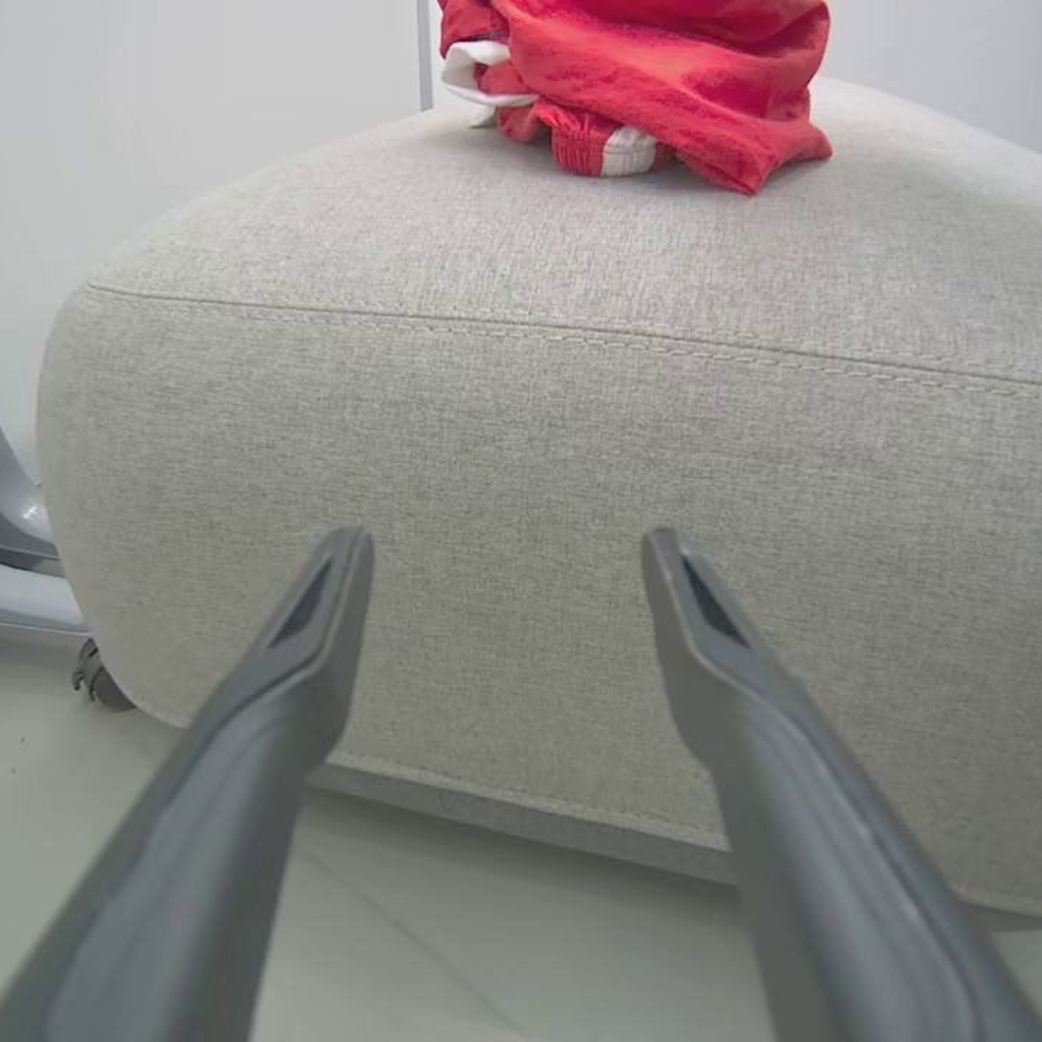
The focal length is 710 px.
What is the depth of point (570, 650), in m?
0.27
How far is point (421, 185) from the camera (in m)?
0.30
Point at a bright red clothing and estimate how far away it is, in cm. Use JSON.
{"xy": [673, 57], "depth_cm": 27.4}
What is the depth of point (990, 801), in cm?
25.7
